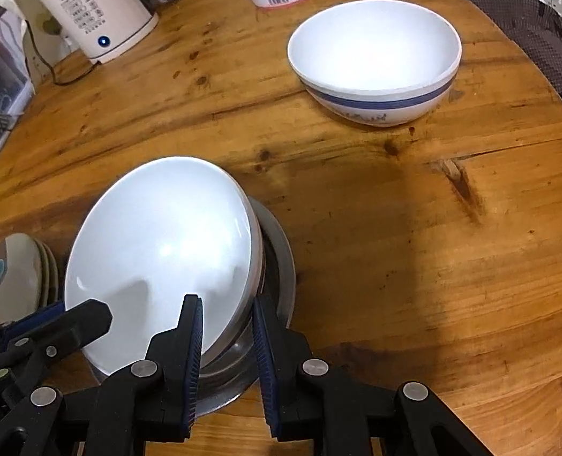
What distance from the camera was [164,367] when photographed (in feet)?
0.256

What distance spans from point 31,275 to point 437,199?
0.305m

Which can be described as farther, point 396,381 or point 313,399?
point 396,381

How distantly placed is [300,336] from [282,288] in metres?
0.053

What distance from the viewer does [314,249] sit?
0.193 m

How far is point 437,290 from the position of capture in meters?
0.162

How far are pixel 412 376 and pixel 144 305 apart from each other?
14.9cm

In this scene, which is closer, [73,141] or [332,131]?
[332,131]

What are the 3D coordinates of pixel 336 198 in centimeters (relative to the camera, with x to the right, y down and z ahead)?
(3.5, -1.8, 20.5)

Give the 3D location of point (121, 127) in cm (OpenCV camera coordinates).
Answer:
(-17.1, -11.1, 31.7)

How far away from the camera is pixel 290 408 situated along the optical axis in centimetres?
7.2

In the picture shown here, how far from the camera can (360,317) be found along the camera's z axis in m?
0.168

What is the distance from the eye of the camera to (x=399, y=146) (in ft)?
0.684

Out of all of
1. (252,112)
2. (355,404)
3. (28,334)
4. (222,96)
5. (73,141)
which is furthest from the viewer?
(73,141)

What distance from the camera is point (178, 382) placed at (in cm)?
7.3

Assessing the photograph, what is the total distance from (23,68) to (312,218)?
2.857 ft

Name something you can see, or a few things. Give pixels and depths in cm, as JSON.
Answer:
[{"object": "blue-banded bowl", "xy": [375, 62], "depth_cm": 21.2}]

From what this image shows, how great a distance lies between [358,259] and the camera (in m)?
0.183
